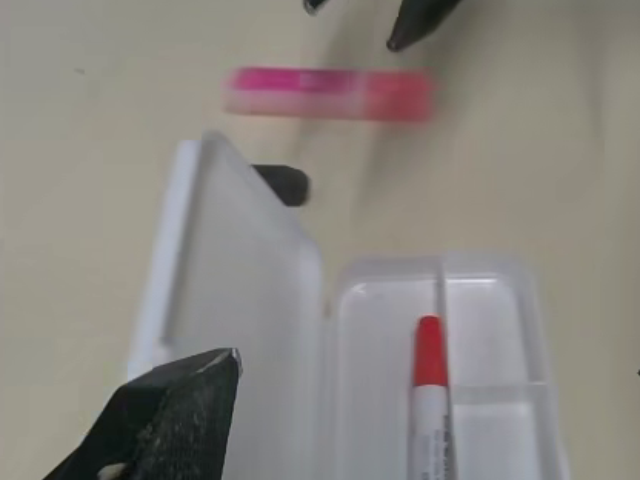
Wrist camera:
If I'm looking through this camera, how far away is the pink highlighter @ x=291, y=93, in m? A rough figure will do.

0.32 metres

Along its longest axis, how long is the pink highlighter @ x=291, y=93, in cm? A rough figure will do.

11 centimetres

